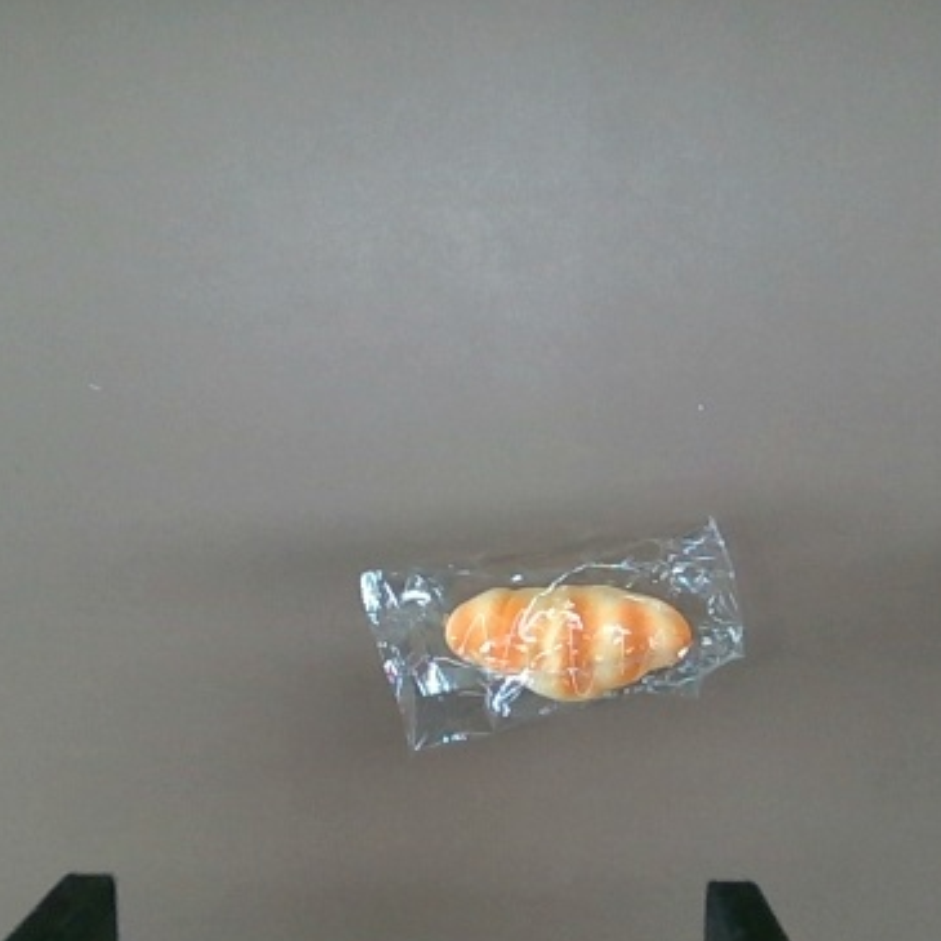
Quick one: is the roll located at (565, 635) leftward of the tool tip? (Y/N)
N.
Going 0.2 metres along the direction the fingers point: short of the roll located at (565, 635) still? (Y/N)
Y.
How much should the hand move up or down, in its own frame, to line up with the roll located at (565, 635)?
Down by 0.068 metres.
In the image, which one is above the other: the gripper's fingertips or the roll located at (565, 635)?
The roll located at (565, 635).
